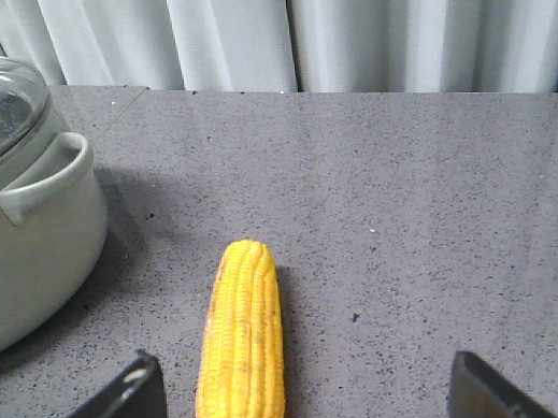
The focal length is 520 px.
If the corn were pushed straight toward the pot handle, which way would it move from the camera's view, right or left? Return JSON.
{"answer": "left"}
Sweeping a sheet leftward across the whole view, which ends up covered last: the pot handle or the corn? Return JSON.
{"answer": "the pot handle"}
